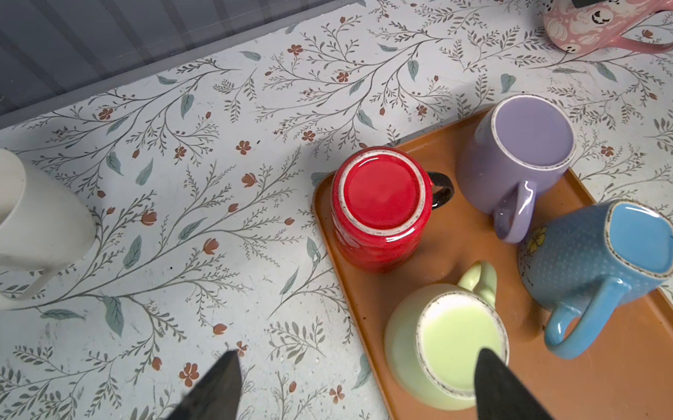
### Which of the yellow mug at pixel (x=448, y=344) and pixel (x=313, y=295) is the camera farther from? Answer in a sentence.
From the camera's viewpoint, the farther of the yellow mug at pixel (x=448, y=344) and pixel (x=313, y=295) is pixel (x=313, y=295).

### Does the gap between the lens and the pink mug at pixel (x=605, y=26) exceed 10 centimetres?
yes

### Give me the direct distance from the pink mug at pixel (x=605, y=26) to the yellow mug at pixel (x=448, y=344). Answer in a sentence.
The pink mug at pixel (x=605, y=26) and the yellow mug at pixel (x=448, y=344) sit about 36.7 centimetres from each other.

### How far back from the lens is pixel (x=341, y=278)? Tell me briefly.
The camera's distance to pixel (x=341, y=278) comes out to 31.9 centimetres.

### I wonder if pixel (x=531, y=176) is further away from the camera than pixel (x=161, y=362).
no

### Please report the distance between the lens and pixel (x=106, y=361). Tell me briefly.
The photo places pixel (x=106, y=361) at a depth of 32.4 centimetres.

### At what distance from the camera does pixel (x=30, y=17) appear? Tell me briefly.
The depth at pixel (x=30, y=17) is 36.4 centimetres.

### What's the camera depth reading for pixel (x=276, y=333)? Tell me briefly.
The range from the camera to pixel (x=276, y=333) is 32.3 centimetres.

